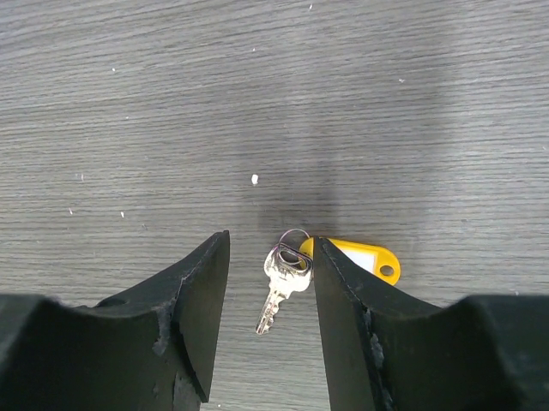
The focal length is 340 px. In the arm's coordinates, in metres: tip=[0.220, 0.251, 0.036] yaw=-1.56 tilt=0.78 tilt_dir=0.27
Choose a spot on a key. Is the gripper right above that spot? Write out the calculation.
Key: pixel (282, 287)
Spot straight below the gripper: (281, 235)
Gap right in the image ≈ 0.001 m
Gap up in the image ≈ -0.027 m
Image right, in the arm's axes = (cos(yaw), sin(yaw)) = (cos(-1.56), sin(-1.56)) = (0.011, -1.000)
Image up, in the arm's axes = (-sin(yaw), cos(yaw)) = (1.000, 0.011)
Move = gap right · image right + gap up · image up = 0.001 · (0.011, -1.000) + (-0.027) · (1.000, 0.011) = (-0.027, -0.001) m
Goal = tip + move = (0.220, 0.251) + (-0.027, -0.001) = (0.193, 0.250) m
Length of the move = √((-0.027)² + (-0.001)²) = 0.027 m
Lined up (within 0.02 m)? 0.027 ≥ 0.02, so no
